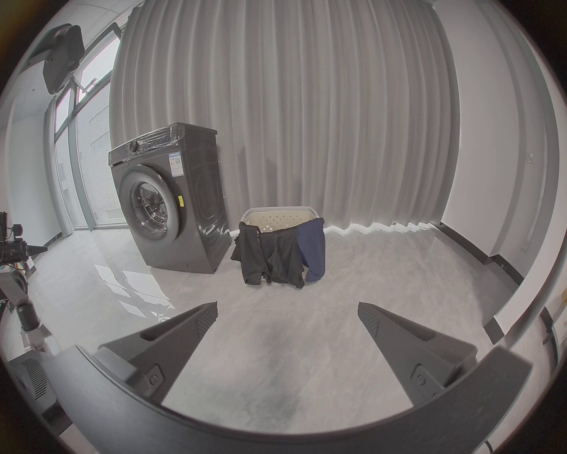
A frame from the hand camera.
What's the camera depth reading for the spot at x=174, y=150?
Its depth is about 542 mm.
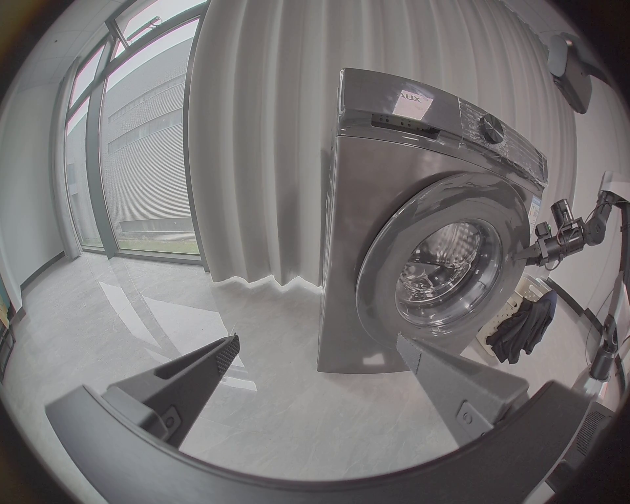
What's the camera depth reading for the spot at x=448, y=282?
Its depth is about 441 mm.
